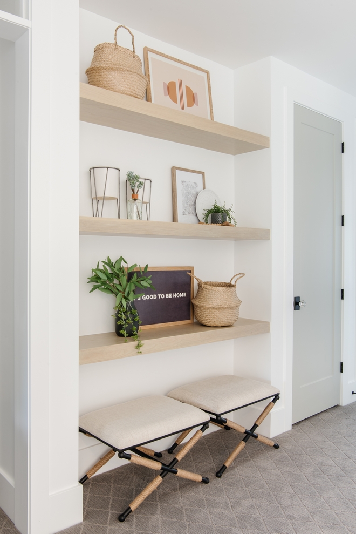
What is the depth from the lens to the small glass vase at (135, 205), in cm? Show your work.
Edges: (135, 194), (134, 219)
Real span parallel to the image plane ≈ 14.0 cm
Span in pixels = √((135 − 134)² + (219 − 194)²) = 25 px
Focal length ≈ 430 px
Distance = focal length × real span / span in pixels = 430 × 14.0 / 25 = 240.8 cm
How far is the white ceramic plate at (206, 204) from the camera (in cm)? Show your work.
Edges: (216, 194), (197, 216)
Real span parallel to the image plane ≈ 19.3 cm
Span in pixels = √((216 − 197)² + (216 − 194)²) = 29 px
Distance = focal length × real span / span in pixels = 430 × 19.3 / 29 = 286.2 cm
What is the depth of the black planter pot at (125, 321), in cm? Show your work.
Edges: (131, 301), (131, 336)
Real span parallel to the image plane ≈ 18.6 cm
Span in pixels = 336 − 301 = 35 px
Distance = focal length × real span / span in pixels = 430 × 18.6 / 35 = 228.5 cm
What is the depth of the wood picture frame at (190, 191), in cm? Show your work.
Edges: (188, 169), (188, 223)
Real span parallel to the image plane ≈ 34.6 cm
Span in pixels = 223 − 169 = 54 px
Distance = focal length × real span / span in pixels = 430 × 34.6 / 54 = 275.5 cm
